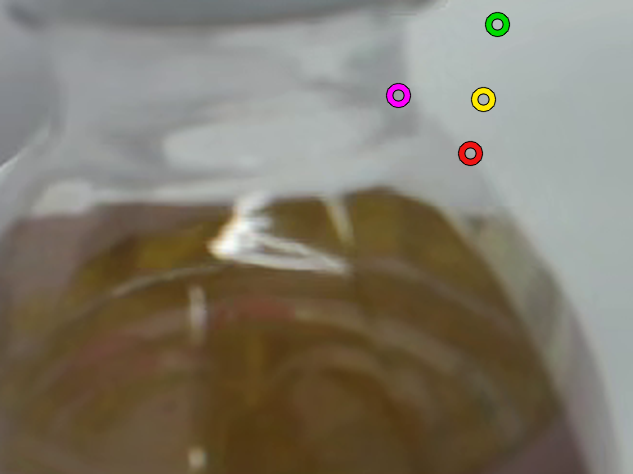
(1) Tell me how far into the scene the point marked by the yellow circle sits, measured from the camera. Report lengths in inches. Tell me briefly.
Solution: 17.4in, roughly.
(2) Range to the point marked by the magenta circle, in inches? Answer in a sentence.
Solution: It's about 18.5in away.
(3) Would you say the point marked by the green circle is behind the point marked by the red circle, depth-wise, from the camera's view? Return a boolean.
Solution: True
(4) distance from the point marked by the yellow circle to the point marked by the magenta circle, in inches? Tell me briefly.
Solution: 1.8in
